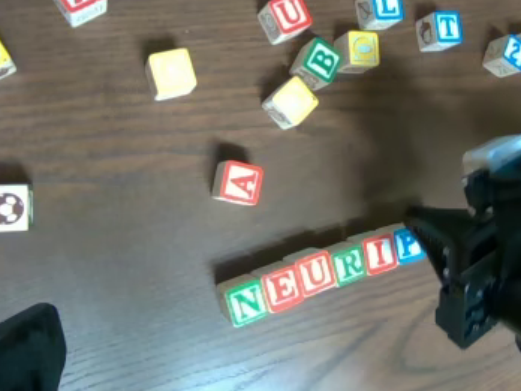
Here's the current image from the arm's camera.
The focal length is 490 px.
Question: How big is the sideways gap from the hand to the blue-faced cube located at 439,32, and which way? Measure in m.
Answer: It's 0.14 metres right.

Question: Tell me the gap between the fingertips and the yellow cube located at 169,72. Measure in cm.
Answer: 30 centimetres.

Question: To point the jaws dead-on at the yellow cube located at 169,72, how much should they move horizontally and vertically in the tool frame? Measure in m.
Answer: Move 0.09 metres left and 0.03 metres down.

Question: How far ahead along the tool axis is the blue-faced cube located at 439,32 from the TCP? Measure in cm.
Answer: Close to 40 centimetres.

